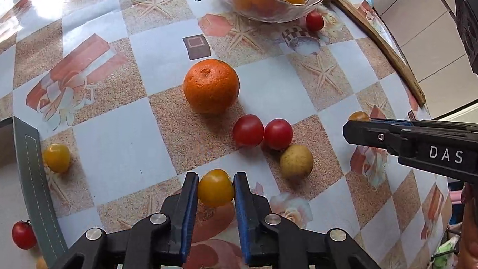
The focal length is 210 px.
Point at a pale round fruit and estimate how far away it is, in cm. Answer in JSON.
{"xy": [297, 161], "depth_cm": 13.7}
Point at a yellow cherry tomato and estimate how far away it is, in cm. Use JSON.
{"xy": [216, 187], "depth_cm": 10.9}
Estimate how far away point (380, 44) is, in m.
0.23
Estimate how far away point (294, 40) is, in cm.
19.8
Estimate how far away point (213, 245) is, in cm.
13.3
